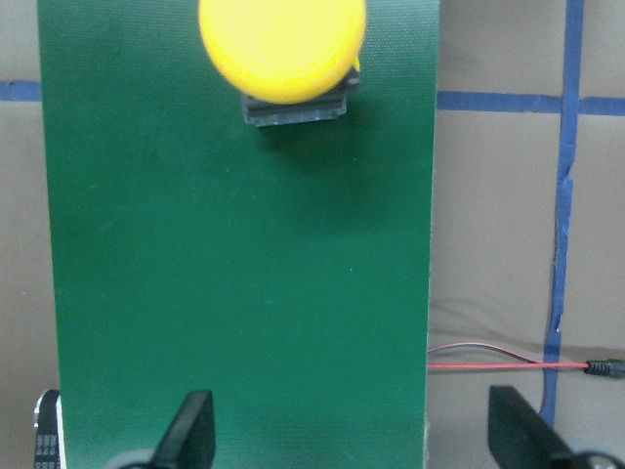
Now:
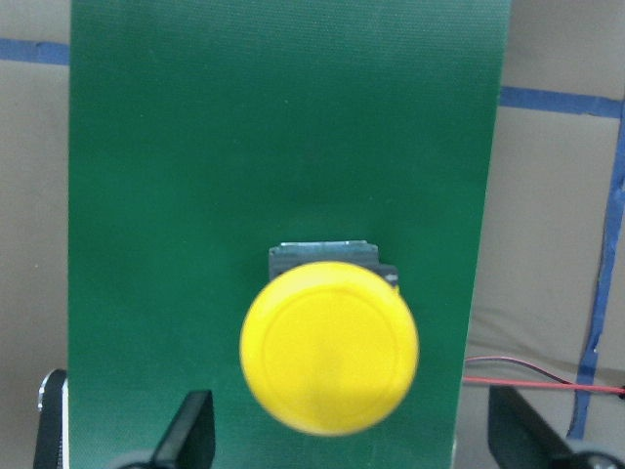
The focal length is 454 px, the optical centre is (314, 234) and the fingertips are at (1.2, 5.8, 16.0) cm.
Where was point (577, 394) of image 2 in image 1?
[545, 372]
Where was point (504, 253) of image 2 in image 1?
[464, 245]
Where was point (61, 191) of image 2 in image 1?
[42, 220]
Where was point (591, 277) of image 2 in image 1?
[547, 262]
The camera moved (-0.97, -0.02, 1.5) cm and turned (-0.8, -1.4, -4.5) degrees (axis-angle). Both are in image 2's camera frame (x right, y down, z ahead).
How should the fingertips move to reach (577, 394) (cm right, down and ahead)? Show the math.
In image 1: (545, 372)
Lens distortion: small
With the camera's turn undone = (545, 372) rotated by (0.8, 1.4, 4.5) degrees = (547, 385)
Disparity in x = 547 - 577 = -30 px
Pixels from centre = 547 - 314 = 233 px
Depth = (focal length * move right - pixels from centre * move ahead) / disparity = (454 * (-0.97) - 233 * 1.5) / (-30) = (-440.38 - 349.5) / (-30) = -789.88 / (-30) = 26.3 cm
Right of the camera = (x - centre x) * depth / focal length = (577 - 314) * 26.3 / 454 = 15.2 cm
Down from the camera = (y - centre y) * depth / focal length = (394 - 234) * 26.3 / 454 = 9.3 cm
Offset = (right, down, depth) - fingertips = (15.2, 9.3, 26.3) - (1.2, 5.8, 16.0) = (14.0, 3.5, 10.3) cm
Is that point where the fingertips would close? no
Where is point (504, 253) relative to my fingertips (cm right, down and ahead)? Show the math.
In image 1: (464, 245)
Lens distortion: small
With the camera's turn undone = (464, 245) rotated by (0.8, 1.4, 4.5) degrees = (475, 251)
Disparity in x = 475 - 504 = -29 px
Pixels from centre = 475 - 314 = 161 px
Depth = (focal length * move right - pixels from centre * move ahead) / disparity = (454 * (-0.97) - 161 * 1.5) / (-29) = (-440.38 - 241.5) / (-29) = -681.88 / (-29) = 23.5 cm
Right of the camera = (x - centre x) * depth / focal length = (504 - 314) * 23.5 / 454 = 9.8 cm
Down from the camera = (y - centre y) * depth / focal length = (253 - 234) * 23.5 / 454 = 1.0 cm
Offset = (right, down, depth) - fingertips = (9.8, 1.0, 23.5) - (1.2, 5.8, 16.0) = (8.6, -4.8, 7.5) cm
Is that point where the fingertips would close? no
